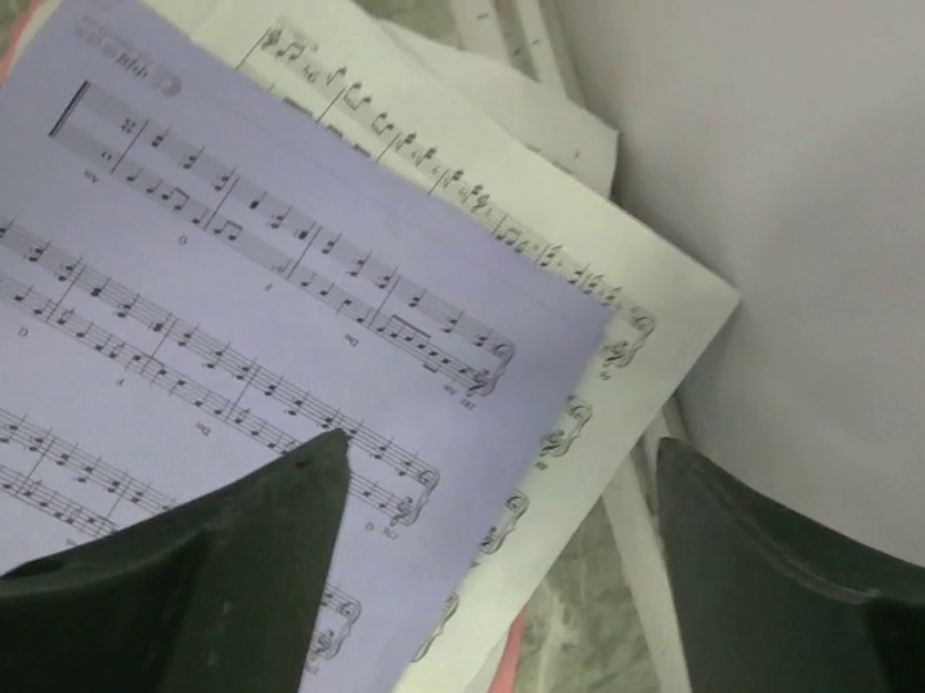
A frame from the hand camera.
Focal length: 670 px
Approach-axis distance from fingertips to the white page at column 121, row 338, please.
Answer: Around 6.7 cm
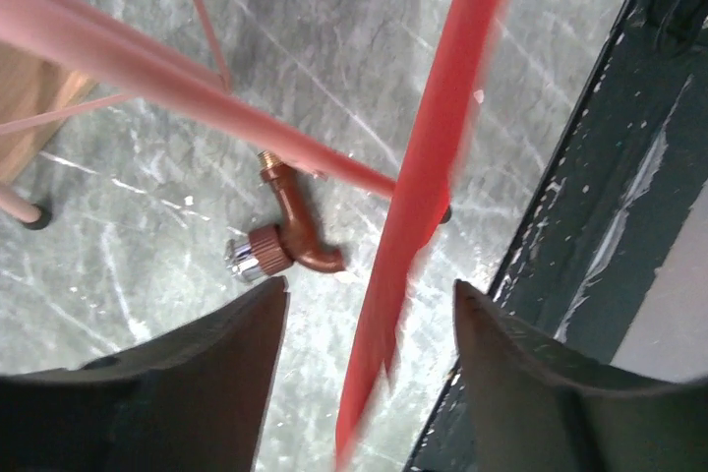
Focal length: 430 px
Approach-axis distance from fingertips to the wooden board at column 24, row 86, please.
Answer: Around 20.5 cm
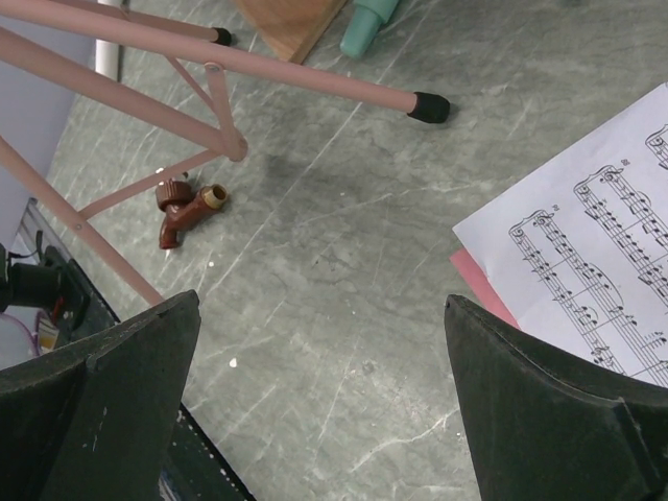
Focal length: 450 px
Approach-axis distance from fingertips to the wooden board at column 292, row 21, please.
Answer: Around 36.4 cm
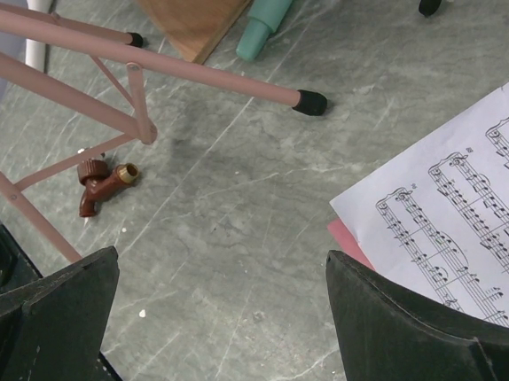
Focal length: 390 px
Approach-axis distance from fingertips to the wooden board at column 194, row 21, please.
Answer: Around 37.5 cm
